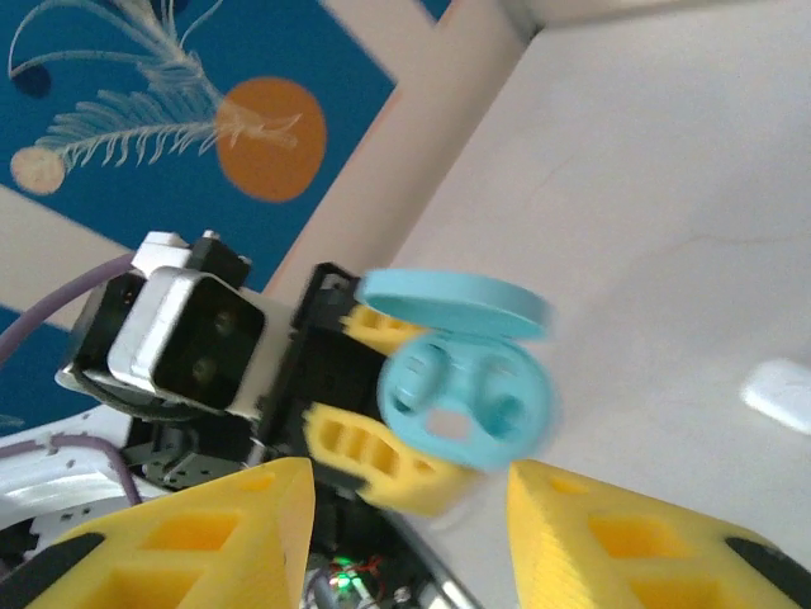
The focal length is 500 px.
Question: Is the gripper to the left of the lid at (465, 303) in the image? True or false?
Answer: True

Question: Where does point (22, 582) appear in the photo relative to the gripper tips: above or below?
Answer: Point (22, 582) appears below the gripper tips in the photo.

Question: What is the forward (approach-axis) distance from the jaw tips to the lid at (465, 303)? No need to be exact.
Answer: 2in along the approach axis.

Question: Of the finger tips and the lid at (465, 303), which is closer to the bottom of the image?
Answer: The finger tips are nearer the bottom of the image than the lid at (465, 303).

